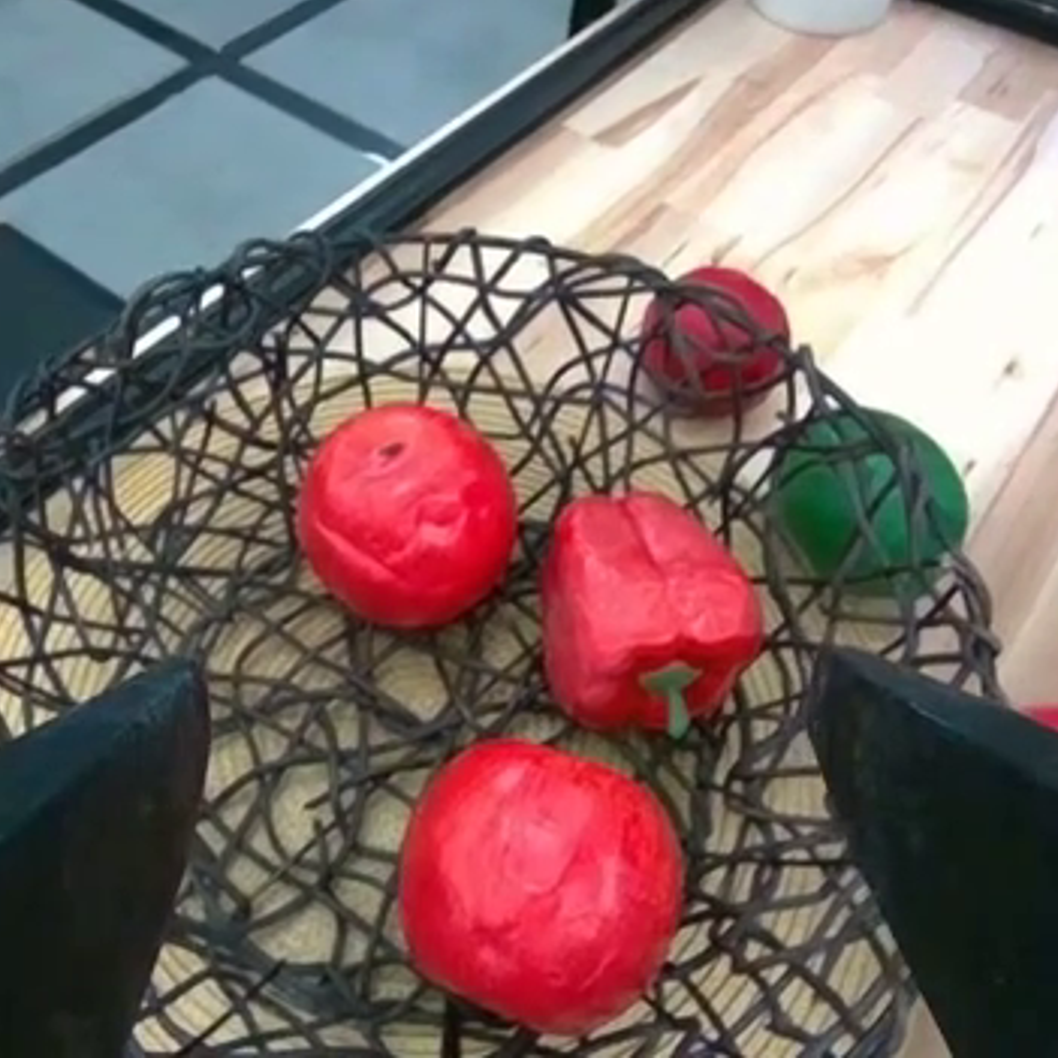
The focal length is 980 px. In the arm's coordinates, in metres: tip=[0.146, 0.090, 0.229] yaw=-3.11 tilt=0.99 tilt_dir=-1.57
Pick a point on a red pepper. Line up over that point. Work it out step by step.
Red pepper: at (646, 604)
Where the gripper would land: (432, 1043)
Offset right in the picture ≈ 0.068 m
Offset up in the picture ≈ 0.116 m
Picture right, in the arm's axes = (cos(yaw), sin(yaw)) = (cos(-3.11), sin(-3.11)) = (-1.000, -0.032)
Picture up, in the arm's axes = (-sin(yaw), cos(yaw)) = (0.032, -1.000)
Move = offset right × picture right + offset up × picture up = 0.068 × (-1.000, -0.032) + 0.116 × (0.032, -1.000) = (-0.064, -0.118) m
Goal = tip + move = (0.146, 0.090) + (-0.064, -0.118) = (0.082, -0.028) m
Distance to move = √((-0.064)² + (-0.118)²) = 0.134 m
Lined up before the move (within 0.02 m)? 0.134 ≥ 0.02, so no
